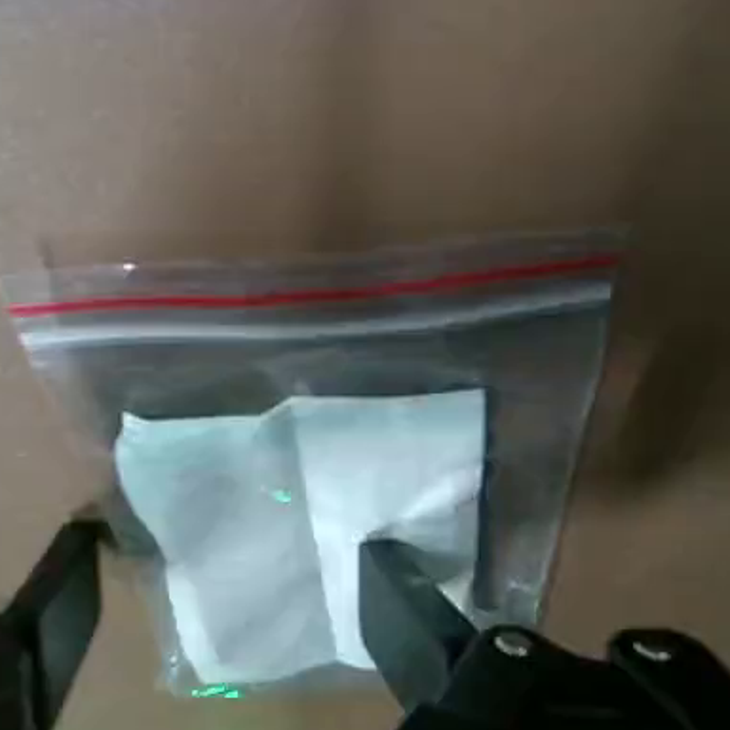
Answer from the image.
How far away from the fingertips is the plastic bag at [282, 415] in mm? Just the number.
49
